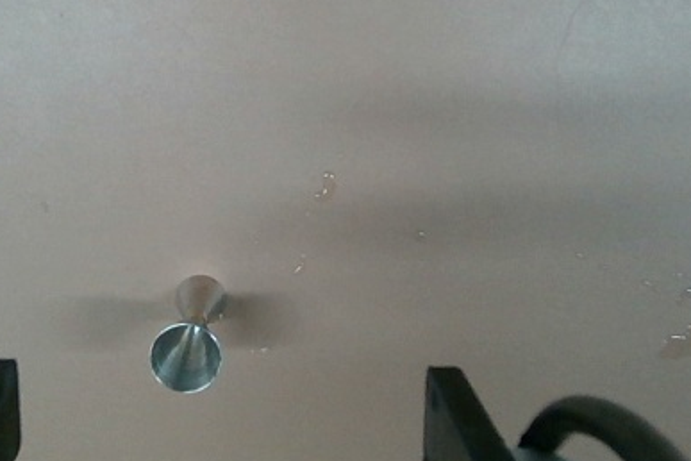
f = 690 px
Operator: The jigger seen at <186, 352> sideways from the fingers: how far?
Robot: Approximately 1.7 in left.
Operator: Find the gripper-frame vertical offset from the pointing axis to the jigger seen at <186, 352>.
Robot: The gripper should go 4.3 in down.
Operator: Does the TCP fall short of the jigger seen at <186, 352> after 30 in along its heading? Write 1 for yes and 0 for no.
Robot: 0
